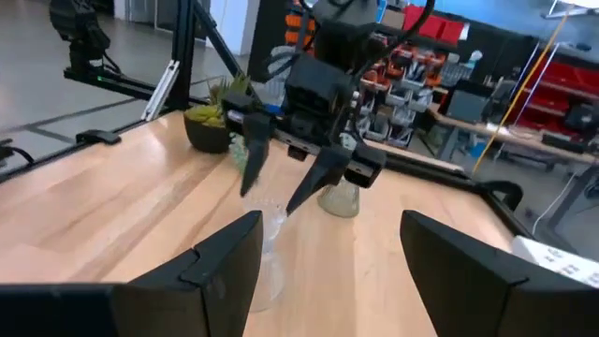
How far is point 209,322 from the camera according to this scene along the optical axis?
6.2cm

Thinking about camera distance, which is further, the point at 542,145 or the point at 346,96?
the point at 542,145

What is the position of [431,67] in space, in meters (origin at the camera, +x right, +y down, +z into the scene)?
(0.914, -0.715, 2.105)

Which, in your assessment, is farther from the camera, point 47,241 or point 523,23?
point 523,23

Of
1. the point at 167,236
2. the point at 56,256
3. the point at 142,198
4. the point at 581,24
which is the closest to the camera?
the point at 56,256

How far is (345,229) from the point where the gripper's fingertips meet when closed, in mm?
337

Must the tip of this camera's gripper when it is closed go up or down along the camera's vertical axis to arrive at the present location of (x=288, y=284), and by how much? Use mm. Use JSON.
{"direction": "down", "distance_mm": 101}

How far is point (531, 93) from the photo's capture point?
158.79 inches

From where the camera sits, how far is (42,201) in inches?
13.33

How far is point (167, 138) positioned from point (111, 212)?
244 mm

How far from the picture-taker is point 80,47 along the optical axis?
68.7cm

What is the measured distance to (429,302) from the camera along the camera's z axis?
0.087 meters

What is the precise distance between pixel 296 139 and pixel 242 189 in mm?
77

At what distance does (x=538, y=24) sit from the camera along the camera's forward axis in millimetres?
3973

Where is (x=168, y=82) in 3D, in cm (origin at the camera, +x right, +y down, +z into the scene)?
(-28.2, -18.7, 64.6)

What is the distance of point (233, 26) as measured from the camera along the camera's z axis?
4.695 meters

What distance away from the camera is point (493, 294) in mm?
61

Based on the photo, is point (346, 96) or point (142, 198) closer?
point (346, 96)

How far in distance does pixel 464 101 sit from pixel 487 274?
2.352 metres

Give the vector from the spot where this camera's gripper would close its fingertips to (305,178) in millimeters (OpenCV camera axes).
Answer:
(-6, -11, 186)

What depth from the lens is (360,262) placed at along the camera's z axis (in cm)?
37.7

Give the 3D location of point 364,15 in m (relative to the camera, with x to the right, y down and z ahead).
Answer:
(0.061, -0.147, 0.287)

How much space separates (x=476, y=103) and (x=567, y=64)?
3.039m

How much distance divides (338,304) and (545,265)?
7.10 inches

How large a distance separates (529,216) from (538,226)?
103 mm

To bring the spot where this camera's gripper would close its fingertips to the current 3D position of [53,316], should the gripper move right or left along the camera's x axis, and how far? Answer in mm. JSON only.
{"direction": "left", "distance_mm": 40}

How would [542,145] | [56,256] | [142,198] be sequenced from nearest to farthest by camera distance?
[56,256] → [142,198] → [542,145]
